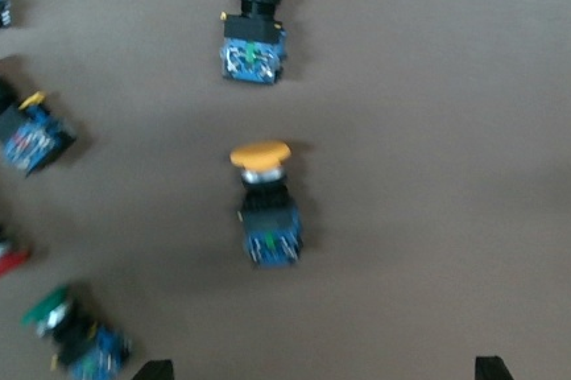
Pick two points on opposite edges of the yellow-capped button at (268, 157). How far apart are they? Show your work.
True span ≈ 3.8 cm
Endpoints: (231, 157), (289, 157)
Apparent span = 289 - 231 = 58 px
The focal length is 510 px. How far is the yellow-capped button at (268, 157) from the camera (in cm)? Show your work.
Distance = focal length · true span / apparent span = 510 · 3.8 / 58 = 33.4 cm
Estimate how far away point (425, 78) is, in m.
0.332
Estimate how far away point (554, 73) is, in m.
0.325
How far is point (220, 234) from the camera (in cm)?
37.0
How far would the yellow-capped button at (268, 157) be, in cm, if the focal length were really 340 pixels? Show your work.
Distance = focal length · true span / apparent span = 340 · 3.8 / 58 = 22.3 cm
